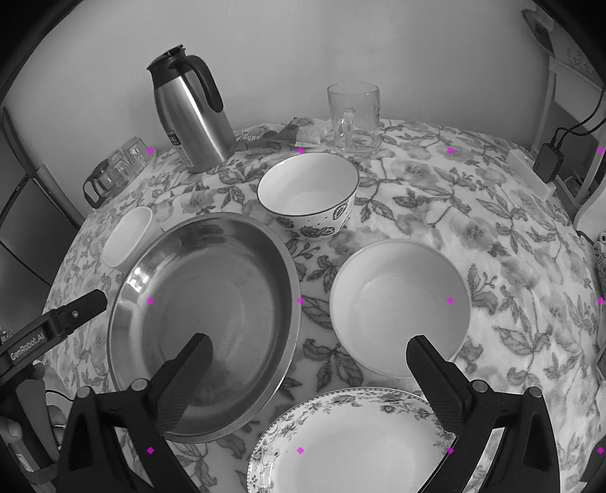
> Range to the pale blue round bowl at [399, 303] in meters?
About 0.198 metres
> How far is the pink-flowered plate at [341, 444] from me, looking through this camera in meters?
About 0.156 metres
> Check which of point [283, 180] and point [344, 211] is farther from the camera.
Point [283, 180]
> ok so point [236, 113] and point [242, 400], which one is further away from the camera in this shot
Point [236, 113]
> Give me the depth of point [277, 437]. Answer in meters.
About 0.155 metres
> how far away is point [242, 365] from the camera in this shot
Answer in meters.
About 0.187 metres
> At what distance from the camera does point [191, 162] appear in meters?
About 0.398 metres
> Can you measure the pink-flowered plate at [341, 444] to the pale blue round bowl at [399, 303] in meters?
About 0.137 metres
